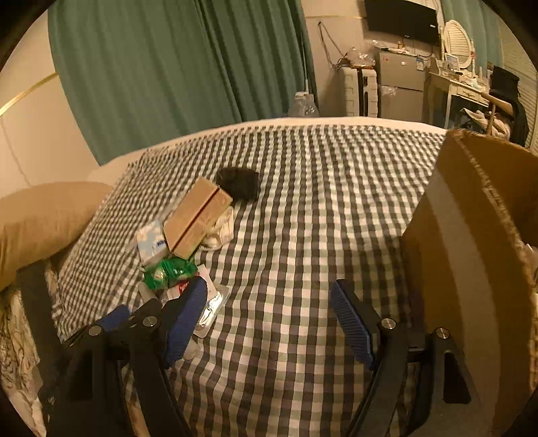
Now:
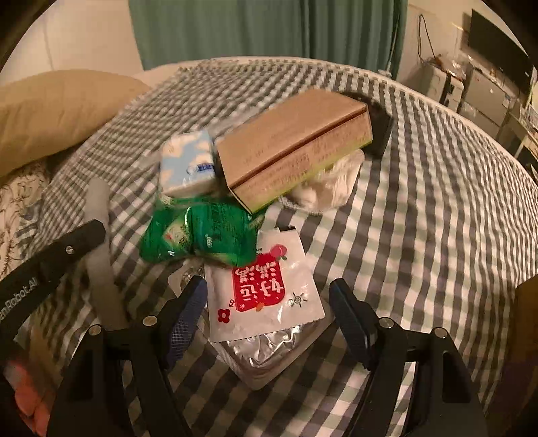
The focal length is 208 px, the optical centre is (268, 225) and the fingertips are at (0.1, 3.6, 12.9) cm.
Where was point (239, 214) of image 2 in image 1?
[182, 260]
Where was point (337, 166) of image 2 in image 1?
[218, 221]
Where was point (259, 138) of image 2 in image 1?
[179, 221]
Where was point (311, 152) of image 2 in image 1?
[200, 221]
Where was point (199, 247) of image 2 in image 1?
[172, 278]
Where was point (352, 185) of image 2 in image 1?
[232, 227]
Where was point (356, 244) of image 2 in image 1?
[241, 257]
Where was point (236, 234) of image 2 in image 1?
[185, 268]
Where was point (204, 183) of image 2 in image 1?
[162, 251]
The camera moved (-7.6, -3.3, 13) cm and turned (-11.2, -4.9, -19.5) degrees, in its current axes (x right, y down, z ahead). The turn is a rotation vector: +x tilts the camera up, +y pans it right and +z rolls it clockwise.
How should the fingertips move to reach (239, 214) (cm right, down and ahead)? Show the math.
In image 1: (182, 260)
Lens distortion: too large to triangulate
Estimated depth ≈ 12.7 cm
Right of the camera = (x - centre x) * depth / focal length = (239 - 268) * 12.7 / 208 = -1.8 cm
Down from the camera = (y - centre y) * depth / focal length = (214 - 225) * 12.7 / 208 = -0.7 cm
Offset = (right, down, depth) - fingertips = (-1.8, -0.7, 12.7) - (0.1, 3.6, 12.9) = (-1.9, -4.3, -0.2) cm
Between the fingers? no
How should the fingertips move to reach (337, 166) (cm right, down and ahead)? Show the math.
In image 1: (218, 221)
Lens distortion: too large to triangulate
Estimated depth ≈ 13.1 cm
Right of the camera ≈ 4.7 cm
Down from the camera ≈ -4.0 cm
Offset = (right, down, depth) - fingertips = (4.7, -4.0, 13.1) - (0.1, 3.6, 12.9) = (4.6, -7.6, 0.2) cm
Between the fingers? no
